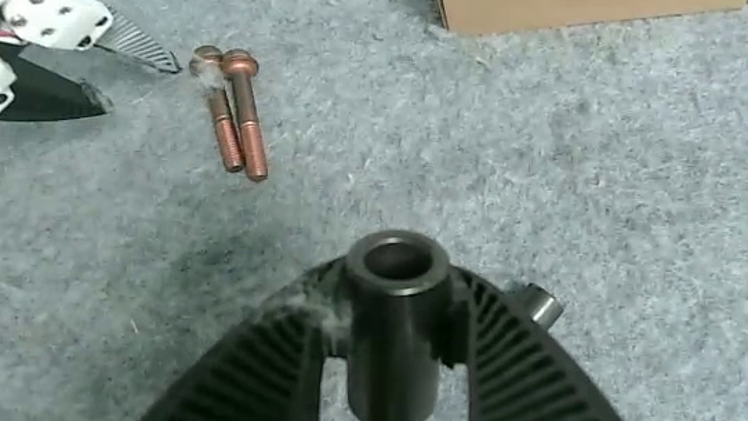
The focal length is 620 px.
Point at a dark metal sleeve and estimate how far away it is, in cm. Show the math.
Location: (398, 268)
Opposite edges: (351, 331), (438, 330)
Size in pixels = √((438 − 351)² + (331 − 330)²) = 87 px
Physical size ≈ 1.6 cm
Distance from the camera = focal length × physical size ÷ size in pixels = 620 × 1.6 ÷ 87 = 11.4 cm
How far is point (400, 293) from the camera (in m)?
0.11
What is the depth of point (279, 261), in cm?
28.3
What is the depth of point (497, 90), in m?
0.31
